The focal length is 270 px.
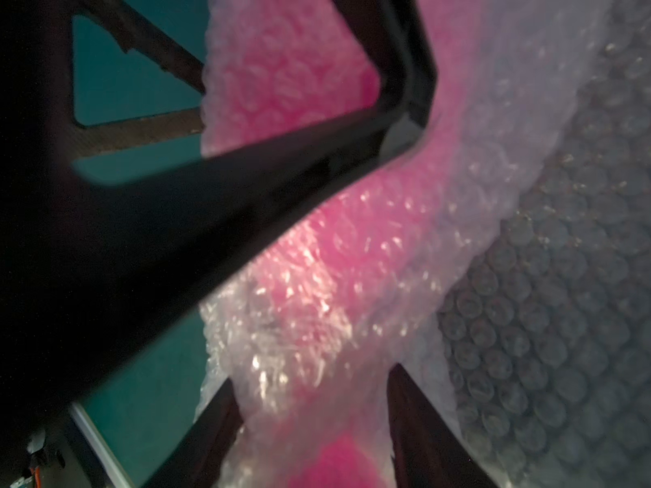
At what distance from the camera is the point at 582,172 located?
95mm

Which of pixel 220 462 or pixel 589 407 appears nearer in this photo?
pixel 220 462

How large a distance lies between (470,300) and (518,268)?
20 millimetres

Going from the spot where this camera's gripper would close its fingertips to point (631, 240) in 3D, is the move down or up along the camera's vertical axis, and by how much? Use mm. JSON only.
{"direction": "up", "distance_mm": 49}

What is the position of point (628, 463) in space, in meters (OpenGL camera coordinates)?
(0.098, -0.067, -0.098)

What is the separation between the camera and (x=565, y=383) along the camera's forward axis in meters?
0.103

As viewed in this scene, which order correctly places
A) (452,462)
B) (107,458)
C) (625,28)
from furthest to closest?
(107,458), (625,28), (452,462)

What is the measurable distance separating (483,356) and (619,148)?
0.079 metres

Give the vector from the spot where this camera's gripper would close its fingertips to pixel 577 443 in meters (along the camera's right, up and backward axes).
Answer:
(0.092, -0.017, -0.006)

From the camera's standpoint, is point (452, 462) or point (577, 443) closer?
point (452, 462)

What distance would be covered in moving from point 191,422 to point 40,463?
0.185 m

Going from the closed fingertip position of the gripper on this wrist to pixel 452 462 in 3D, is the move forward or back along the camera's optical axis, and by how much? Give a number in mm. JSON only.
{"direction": "back", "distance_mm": 32}

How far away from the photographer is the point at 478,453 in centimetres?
11.3

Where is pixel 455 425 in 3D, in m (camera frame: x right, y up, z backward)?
(0.051, -0.068, -0.115)

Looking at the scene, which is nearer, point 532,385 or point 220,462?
point 220,462

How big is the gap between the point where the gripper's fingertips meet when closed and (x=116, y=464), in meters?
0.211

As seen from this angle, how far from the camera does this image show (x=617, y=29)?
8.8 cm

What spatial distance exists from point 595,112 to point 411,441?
0.363ft

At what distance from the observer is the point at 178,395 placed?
0.179m

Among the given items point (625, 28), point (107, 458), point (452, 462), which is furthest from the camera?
point (107, 458)

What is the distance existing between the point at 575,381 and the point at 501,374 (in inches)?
0.86

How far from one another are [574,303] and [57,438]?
0.362 metres

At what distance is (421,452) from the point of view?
7.5 centimetres

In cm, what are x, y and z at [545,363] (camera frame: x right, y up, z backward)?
(8.0, -4.0, -10.6)

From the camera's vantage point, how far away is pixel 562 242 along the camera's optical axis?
101mm

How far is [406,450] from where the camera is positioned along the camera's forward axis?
84mm

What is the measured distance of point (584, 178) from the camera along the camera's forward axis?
0.095m
